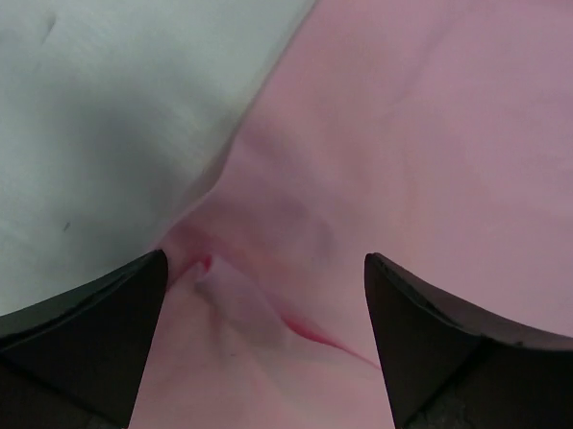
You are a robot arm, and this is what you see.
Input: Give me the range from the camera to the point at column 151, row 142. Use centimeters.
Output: 14.0 centimeters
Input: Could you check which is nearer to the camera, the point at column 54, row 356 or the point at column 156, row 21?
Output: the point at column 54, row 356
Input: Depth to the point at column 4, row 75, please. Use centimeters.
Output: 11.8 centimeters
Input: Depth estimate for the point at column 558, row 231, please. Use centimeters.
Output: 23.9 centimeters
